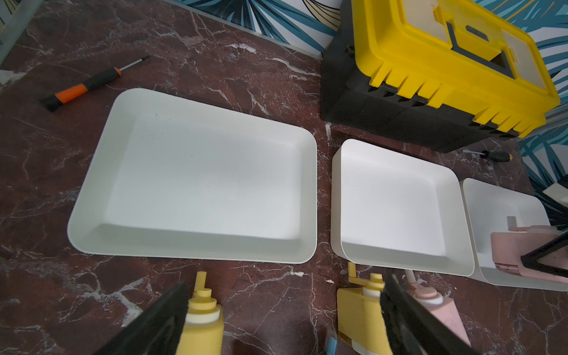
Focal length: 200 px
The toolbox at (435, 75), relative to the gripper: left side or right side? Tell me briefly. Hmm, right.
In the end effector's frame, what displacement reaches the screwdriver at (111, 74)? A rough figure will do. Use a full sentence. Shift 24 centimeters to the left, 8 centimeters up and 25 centimeters forward.
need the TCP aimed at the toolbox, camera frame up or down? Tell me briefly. The answer is up.
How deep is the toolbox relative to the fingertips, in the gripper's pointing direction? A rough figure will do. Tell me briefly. 22 centimeters or so.
